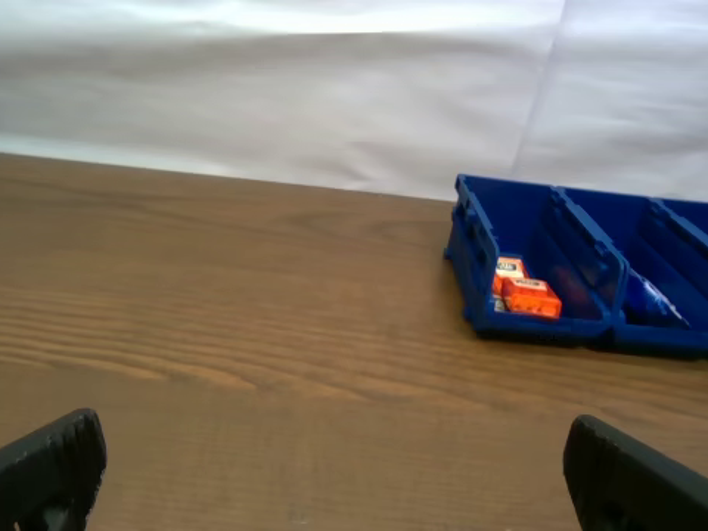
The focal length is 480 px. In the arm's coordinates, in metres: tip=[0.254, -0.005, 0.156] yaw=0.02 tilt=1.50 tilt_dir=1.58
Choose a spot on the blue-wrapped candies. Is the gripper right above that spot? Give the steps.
Blue-wrapped candies: pixel (655, 300)
Where the gripper would land: below the picture
Error right in the picture ≈ 0.278 m
Error up in the picture ≈ 0.283 m
Picture right, in the arm's axes = (cos(yaw), sin(yaw)) = (cos(0.02), sin(0.02)) = (1.000, 0.020)
Picture up, in the arm's axes = (-sin(yaw), cos(yaw)) = (-0.020, 1.000)
Move = error right × picture right + error up × picture up = 0.278 × (1.000, 0.020) + 0.283 × (-0.020, 1.000) = (0.272, 0.289) m
Goal = tip + move = (0.254, -0.005) + (0.272, 0.289) = (0.526, 0.284) m
Distance to move = √(0.272² + 0.289²) = 0.397 m
Lined up (within 0.02 m)? 0.397 ≥ 0.02, so no
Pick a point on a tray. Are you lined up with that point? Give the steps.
Tray: pixel (534, 328)
Where the gripper would land: below the picture
Error right in the picture ≈ 0.163 m
Error up in the picture ≈ 0.237 m
Picture right, in the arm's axes = (cos(yaw), sin(yaw)) = (cos(0.02), sin(0.02)) = (1.000, 0.020)
Picture up, in the arm's axes = (-sin(yaw), cos(yaw)) = (-0.020, 1.000)
Move = error right × picture right + error up × picture up = 0.163 × (1.000, 0.020) + 0.237 × (-0.020, 1.000) = (0.158, 0.240) m
Goal = tip + move = (0.254, -0.005) + (0.158, 0.240) = (0.412, 0.235) m
Distance to move = √(0.158² + 0.240²) = 0.287 m
Lined up (within 0.02 m)? 0.287 ≥ 0.02, so no
